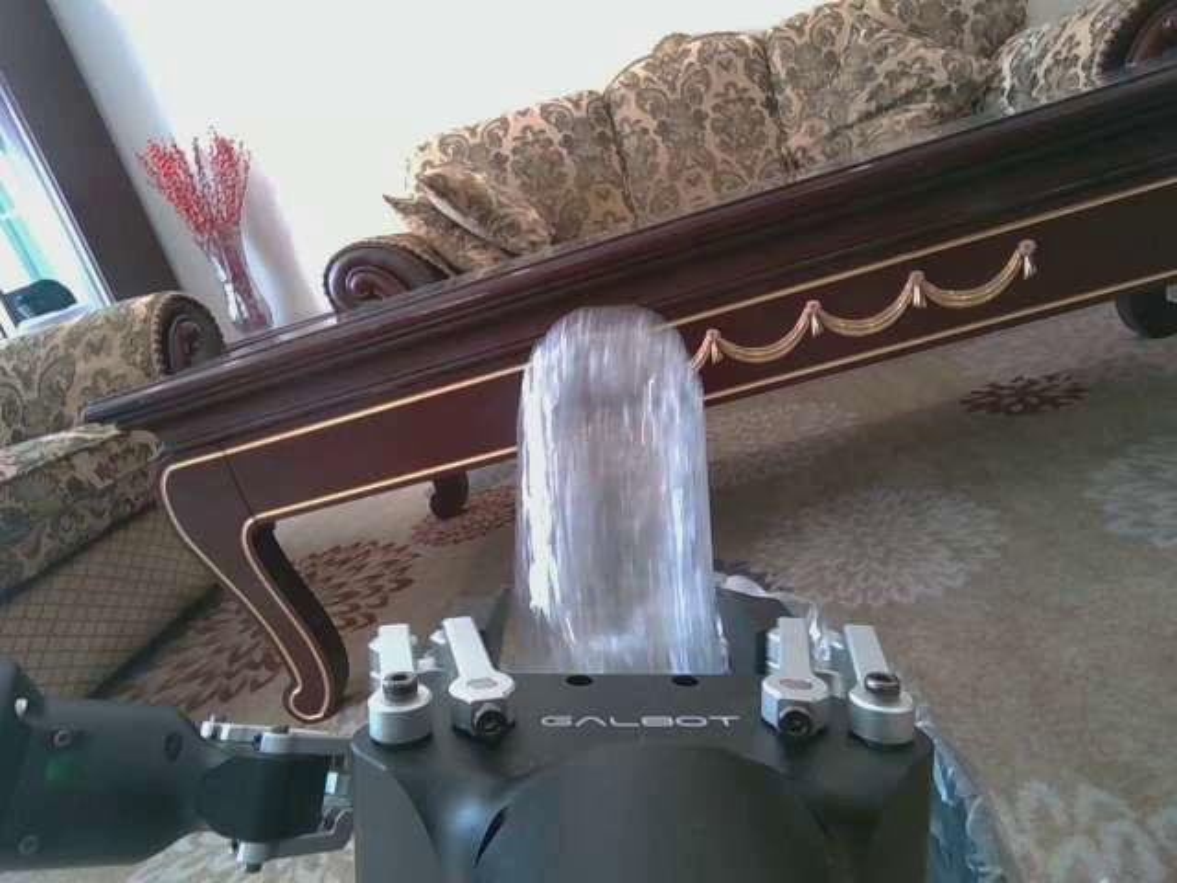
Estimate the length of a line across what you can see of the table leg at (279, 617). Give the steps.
Real size ≈ 40.2 cm
Edge pixels: (183, 460), (336, 709)
Size in pixels = √((336 − 183)² + (709 − 460)²) = 292 px
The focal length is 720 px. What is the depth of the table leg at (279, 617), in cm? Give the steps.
Distance = focal length × real size ÷ size in pixels = 720 × 40.2 ÷ 292 = 99.1 cm
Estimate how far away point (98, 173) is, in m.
2.69
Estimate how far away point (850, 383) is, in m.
1.71
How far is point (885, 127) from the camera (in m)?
2.08
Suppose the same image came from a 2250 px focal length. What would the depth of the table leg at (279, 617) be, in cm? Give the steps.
Distance = focal length × real size ÷ size in pixels = 2250 × 40.2 ÷ 292 = 309.8 cm
